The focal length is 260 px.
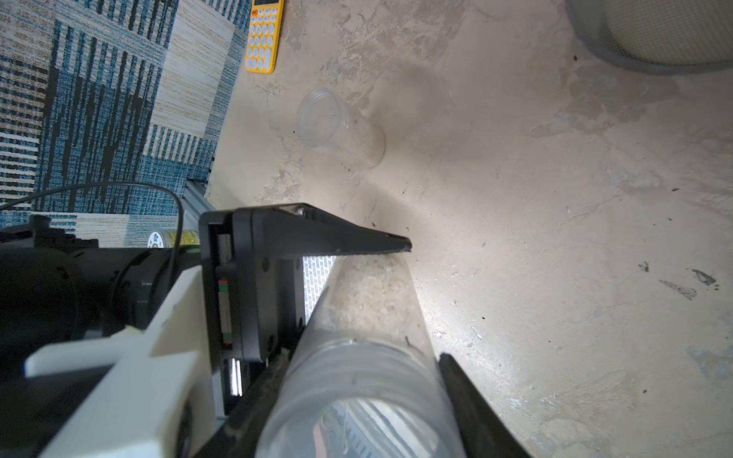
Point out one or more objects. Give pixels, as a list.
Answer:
- clear jar [357,318]

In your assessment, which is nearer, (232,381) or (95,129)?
(232,381)

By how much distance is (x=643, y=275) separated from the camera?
0.248 metres

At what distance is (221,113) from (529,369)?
2.547ft

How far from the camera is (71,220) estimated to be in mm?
532

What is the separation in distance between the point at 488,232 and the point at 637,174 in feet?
0.464

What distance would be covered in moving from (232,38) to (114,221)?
1.565 feet

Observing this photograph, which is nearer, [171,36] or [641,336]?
[641,336]

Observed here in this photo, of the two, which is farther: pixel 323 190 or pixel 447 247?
pixel 323 190

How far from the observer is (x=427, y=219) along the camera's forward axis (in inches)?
13.90

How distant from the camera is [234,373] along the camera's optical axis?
131 millimetres

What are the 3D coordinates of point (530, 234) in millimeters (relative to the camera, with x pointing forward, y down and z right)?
(294, 8, 192)

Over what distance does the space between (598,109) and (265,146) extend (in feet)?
1.667

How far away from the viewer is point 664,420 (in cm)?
24.3

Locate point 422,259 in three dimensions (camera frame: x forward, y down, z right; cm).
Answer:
(35.7, 4.2, 8.3)

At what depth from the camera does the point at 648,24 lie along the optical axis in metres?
0.214

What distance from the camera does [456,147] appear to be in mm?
333

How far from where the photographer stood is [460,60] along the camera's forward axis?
1.086 feet
